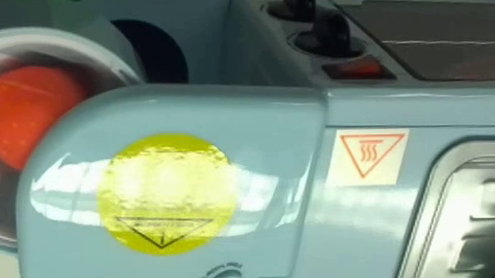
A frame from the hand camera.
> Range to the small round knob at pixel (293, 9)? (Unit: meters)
0.386 m.
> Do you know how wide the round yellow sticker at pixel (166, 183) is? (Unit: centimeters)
6.4 cm.
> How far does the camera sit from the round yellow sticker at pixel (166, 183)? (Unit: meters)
0.304 m.
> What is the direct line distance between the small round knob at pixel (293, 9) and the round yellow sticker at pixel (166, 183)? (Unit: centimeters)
15.1 cm.
